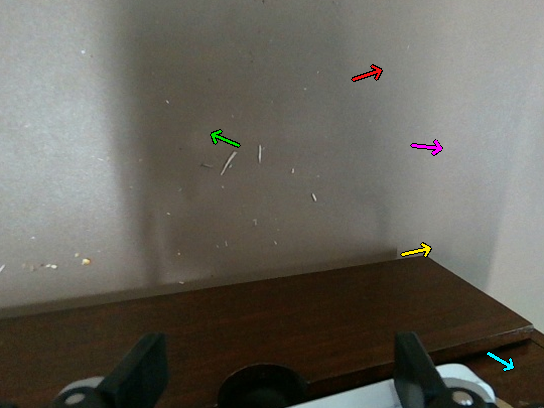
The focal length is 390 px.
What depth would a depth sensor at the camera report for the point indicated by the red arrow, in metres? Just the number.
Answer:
0.263
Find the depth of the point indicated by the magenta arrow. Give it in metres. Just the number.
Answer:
0.295
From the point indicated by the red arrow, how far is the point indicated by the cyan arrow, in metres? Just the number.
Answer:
0.196
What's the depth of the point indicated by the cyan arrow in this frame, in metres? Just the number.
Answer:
0.196
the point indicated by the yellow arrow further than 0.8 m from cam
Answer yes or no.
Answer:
No.
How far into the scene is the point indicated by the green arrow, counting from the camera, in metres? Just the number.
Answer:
0.242
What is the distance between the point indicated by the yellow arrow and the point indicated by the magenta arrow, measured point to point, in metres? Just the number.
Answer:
0.083
